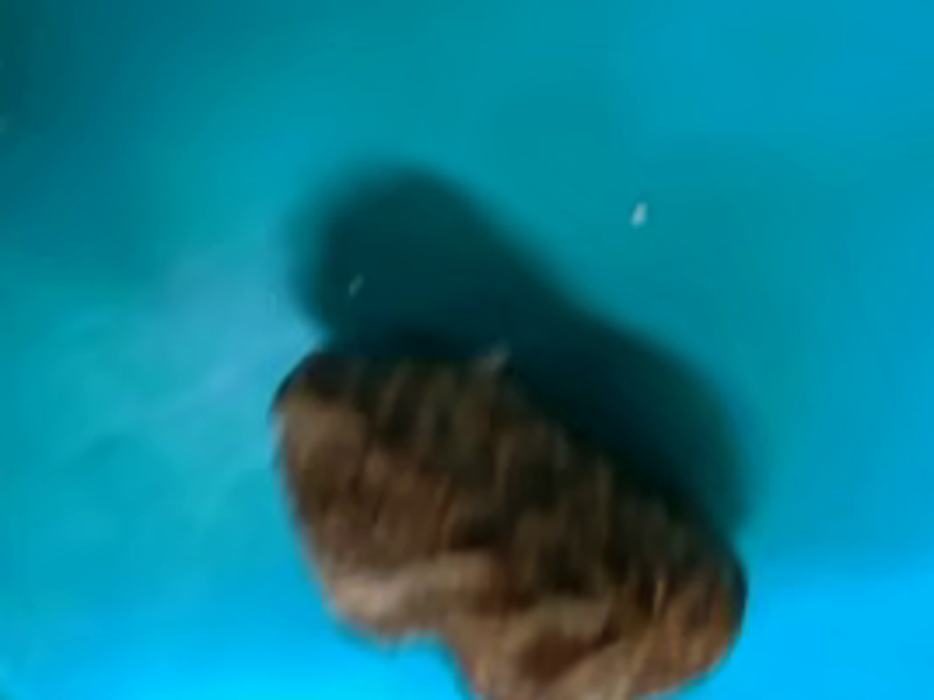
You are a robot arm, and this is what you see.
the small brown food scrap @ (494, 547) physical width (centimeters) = 2.8
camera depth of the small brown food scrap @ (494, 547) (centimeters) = 11.0
